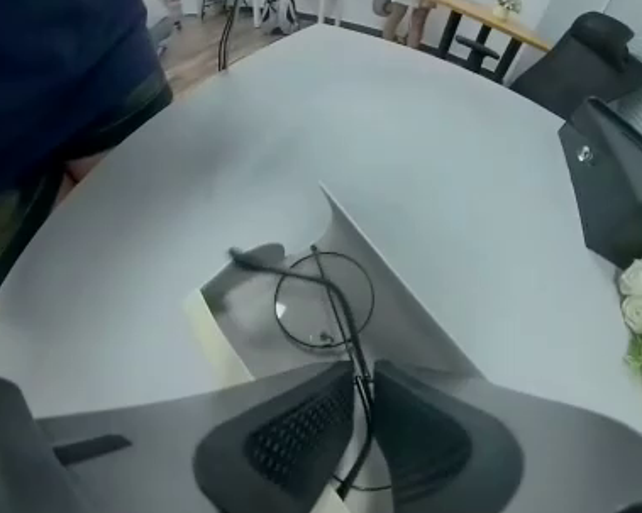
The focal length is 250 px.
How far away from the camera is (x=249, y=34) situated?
190.2 centimetres

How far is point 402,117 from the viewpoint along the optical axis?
23.8 cm

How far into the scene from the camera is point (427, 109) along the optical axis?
9.81 inches

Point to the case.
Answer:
[214, 314]

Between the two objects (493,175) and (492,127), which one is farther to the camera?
(492,127)

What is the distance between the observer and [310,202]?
0.19 metres

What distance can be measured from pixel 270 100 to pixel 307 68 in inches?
3.40

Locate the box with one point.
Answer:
[620,195]

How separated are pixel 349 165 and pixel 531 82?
4.278 feet

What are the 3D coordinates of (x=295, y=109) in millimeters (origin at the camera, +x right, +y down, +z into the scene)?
(-29, -148, 237)

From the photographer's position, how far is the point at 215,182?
194 millimetres

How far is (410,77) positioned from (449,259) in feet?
0.89

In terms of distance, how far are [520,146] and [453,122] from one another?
9.5 centimetres

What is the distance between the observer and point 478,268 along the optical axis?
0.16 meters

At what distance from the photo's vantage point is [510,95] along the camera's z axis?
0.982 feet

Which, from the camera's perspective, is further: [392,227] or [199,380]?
[392,227]

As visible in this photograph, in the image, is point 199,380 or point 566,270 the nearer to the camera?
point 199,380

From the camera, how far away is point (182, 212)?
7.17 inches

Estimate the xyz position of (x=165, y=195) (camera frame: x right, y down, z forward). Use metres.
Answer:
(-0.125, -0.046, 0.189)
